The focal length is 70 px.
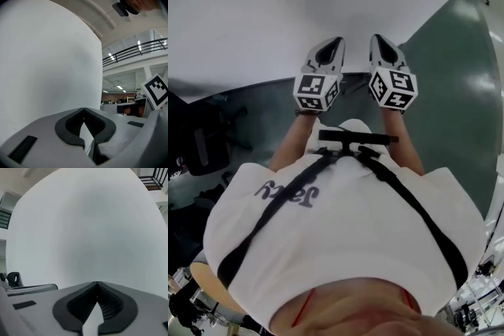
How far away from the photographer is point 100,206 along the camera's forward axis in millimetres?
269

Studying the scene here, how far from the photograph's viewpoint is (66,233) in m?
0.355

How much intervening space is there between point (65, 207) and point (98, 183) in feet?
0.768

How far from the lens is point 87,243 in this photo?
296mm

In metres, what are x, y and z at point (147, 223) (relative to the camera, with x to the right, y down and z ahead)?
(0.232, -0.103, 0.178)

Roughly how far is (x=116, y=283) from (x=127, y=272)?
2.41 inches

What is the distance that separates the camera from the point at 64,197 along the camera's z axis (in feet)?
1.262

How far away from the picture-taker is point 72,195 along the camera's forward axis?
0.354 meters

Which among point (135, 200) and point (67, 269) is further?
point (67, 269)

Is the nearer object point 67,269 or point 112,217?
point 112,217

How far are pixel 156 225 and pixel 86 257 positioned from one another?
31.2cm

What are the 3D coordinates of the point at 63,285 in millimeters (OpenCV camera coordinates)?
(-112, 182, 362)

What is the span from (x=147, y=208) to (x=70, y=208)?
378 millimetres

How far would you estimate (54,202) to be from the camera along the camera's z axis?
43.3 cm

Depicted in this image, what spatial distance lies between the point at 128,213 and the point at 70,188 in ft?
1.397

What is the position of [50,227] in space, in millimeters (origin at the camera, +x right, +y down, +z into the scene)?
(-226, -153, 429)

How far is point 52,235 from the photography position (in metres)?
0.412

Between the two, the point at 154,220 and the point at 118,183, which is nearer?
the point at 154,220

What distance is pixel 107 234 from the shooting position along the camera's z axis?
0.254 metres

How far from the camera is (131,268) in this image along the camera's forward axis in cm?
21.1

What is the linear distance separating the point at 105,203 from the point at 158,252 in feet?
0.992

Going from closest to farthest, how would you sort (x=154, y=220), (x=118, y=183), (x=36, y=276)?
(x=154, y=220), (x=118, y=183), (x=36, y=276)

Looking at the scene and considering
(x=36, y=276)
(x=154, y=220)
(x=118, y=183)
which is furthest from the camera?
(x=36, y=276)
